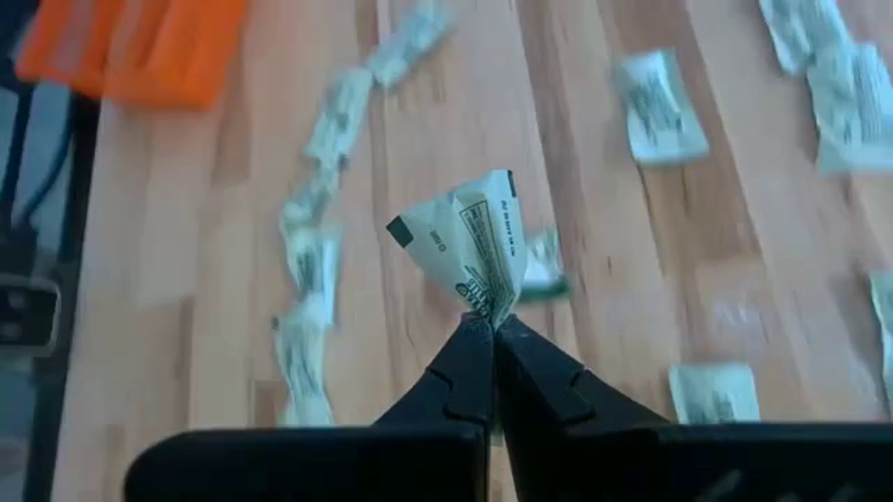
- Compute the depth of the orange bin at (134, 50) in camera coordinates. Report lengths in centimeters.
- approximately 33.3 cm
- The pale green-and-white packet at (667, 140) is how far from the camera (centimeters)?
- approximately 22.2 cm
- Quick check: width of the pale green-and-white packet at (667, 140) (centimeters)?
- approximately 3.1 cm
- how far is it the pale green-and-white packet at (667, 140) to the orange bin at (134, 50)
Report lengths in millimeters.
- approximately 372 mm
